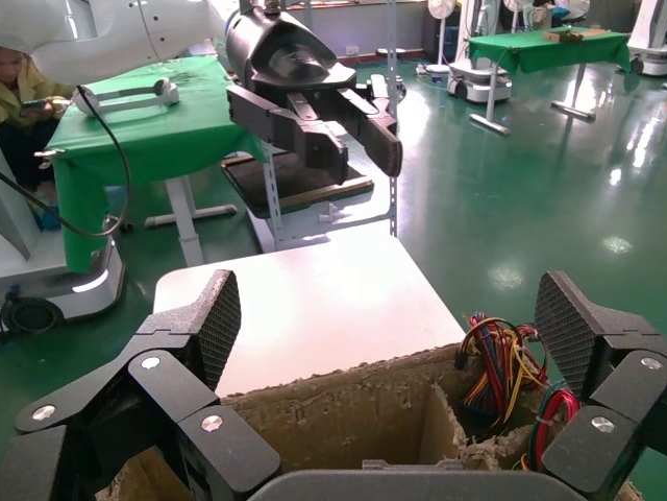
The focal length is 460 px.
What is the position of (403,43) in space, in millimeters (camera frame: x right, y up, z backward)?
(898, 2625, -5735)

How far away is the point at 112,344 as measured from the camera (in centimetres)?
179.4

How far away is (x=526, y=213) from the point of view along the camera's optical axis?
8.068 ft

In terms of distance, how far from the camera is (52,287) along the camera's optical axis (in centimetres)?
178.5

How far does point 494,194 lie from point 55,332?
7.614 ft

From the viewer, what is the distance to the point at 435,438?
0.454m

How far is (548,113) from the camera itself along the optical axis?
12.710 ft

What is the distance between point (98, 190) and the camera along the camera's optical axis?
1426mm

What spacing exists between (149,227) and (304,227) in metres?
1.161

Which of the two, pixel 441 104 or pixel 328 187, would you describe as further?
pixel 441 104

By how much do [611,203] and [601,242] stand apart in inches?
18.62

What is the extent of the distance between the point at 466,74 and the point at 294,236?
339.2 cm

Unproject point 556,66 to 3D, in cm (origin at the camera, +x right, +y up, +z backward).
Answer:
(154.7, 127.9, -307.5)

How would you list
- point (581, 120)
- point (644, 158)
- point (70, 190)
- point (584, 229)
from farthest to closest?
point (581, 120), point (644, 158), point (584, 229), point (70, 190)

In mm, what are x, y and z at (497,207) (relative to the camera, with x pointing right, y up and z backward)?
(934, 246, -2537)

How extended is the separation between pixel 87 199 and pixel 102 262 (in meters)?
0.577

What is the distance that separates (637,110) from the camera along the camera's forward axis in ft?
12.536

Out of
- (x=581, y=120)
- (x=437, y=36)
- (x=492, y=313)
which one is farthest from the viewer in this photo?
(x=437, y=36)

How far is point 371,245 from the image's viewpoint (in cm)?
110.3

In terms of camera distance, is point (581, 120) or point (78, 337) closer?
point (78, 337)

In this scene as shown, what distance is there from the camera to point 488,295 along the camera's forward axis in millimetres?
1900

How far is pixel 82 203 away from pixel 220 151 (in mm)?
415

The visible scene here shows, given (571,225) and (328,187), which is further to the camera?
(571,225)
